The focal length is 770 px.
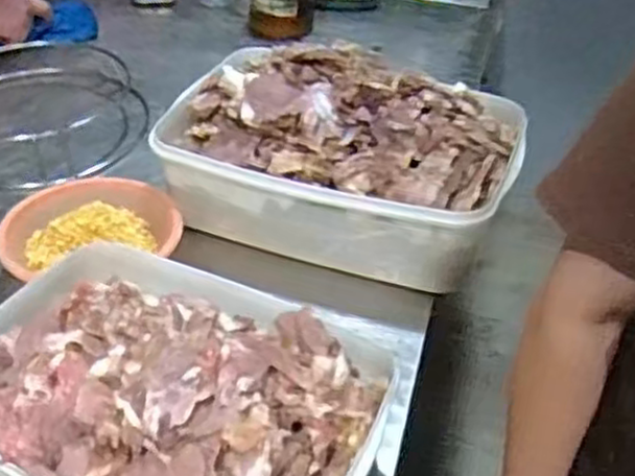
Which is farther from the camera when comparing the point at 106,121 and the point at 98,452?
the point at 106,121

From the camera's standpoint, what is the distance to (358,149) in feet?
2.58

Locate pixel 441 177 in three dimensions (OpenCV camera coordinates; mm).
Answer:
(125, -61, 779)

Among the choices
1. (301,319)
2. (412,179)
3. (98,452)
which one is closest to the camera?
(98,452)

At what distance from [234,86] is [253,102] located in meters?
0.04

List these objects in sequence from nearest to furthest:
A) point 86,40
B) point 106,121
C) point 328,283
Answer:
point 328,283
point 106,121
point 86,40

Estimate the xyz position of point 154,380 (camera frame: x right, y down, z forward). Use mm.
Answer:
(-113, 98, 528)

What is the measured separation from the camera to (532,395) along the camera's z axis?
61.1cm

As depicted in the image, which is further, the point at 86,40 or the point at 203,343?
the point at 86,40

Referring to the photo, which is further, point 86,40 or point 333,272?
point 86,40

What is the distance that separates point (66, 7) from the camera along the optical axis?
1.34m

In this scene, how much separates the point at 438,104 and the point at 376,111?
0.286 feet

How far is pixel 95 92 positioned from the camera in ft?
3.65

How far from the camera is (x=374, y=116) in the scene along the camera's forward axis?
2.589ft

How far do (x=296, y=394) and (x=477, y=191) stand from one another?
0.33 m

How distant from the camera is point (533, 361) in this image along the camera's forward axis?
60.5 centimetres

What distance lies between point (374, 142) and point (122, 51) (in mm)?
600

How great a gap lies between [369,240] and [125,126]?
1.482 ft

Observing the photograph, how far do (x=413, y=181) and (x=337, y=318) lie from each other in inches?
6.28

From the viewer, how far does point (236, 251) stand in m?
0.88

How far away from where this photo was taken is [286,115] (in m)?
0.83

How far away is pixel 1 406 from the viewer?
56.8 cm

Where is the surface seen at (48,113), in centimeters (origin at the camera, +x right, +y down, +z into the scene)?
(-38.2, -17.7, 108.6)
